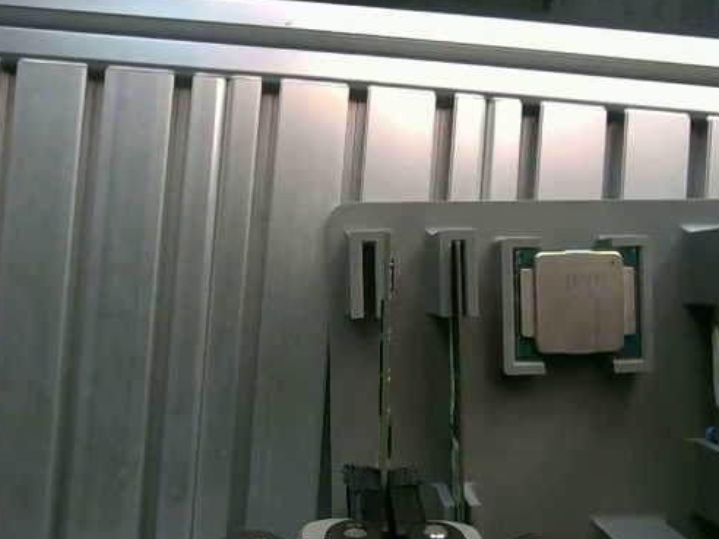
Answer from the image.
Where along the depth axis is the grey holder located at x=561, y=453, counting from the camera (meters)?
0.252
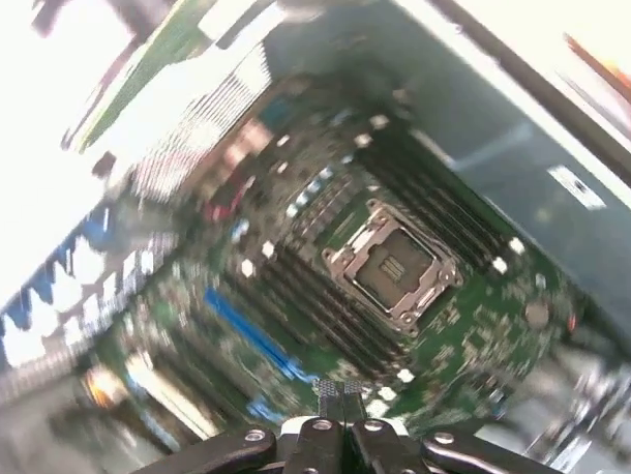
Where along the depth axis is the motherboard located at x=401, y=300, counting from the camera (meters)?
0.329
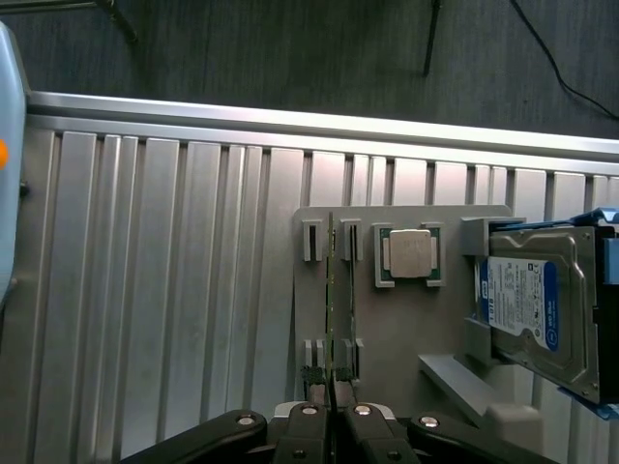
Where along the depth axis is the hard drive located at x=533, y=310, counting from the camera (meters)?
0.264
